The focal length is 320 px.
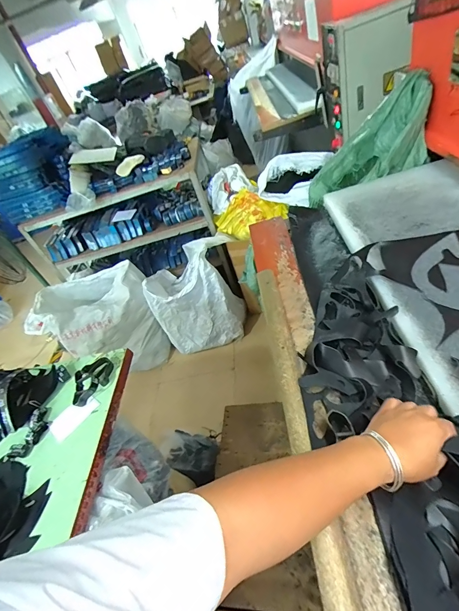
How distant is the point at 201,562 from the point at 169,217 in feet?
5.983

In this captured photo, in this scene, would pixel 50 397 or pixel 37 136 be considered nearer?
pixel 50 397

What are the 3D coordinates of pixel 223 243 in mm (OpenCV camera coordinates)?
(-33, -358, 1848)

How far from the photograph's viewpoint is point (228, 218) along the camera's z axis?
1.854 m

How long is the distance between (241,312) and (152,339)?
0.563 metres

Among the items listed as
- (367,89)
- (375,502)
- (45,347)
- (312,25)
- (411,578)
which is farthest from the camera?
(45,347)

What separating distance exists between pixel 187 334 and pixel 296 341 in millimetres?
1373

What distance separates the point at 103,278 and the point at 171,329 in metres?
0.488

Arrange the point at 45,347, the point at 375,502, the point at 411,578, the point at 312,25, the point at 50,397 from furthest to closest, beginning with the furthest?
the point at 45,347 → the point at 312,25 → the point at 50,397 → the point at 375,502 → the point at 411,578

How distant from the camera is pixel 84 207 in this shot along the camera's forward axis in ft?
5.217

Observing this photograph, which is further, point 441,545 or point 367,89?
point 367,89

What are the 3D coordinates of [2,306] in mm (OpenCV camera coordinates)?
(-1588, 5, 2235)

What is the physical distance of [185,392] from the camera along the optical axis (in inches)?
75.33

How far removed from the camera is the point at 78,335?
167.2cm

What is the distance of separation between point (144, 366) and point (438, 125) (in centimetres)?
173.1

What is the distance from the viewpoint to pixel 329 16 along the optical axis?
4.538 feet

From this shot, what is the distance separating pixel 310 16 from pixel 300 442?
2.151 meters

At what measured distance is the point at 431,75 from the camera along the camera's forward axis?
32.99 inches

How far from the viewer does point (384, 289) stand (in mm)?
650

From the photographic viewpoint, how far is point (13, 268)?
5.581 ft

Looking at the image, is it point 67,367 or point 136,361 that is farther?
point 136,361

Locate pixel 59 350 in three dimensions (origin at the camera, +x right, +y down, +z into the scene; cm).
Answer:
(-115.6, 30.9, 217.7)

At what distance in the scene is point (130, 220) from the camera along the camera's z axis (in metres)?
1.842
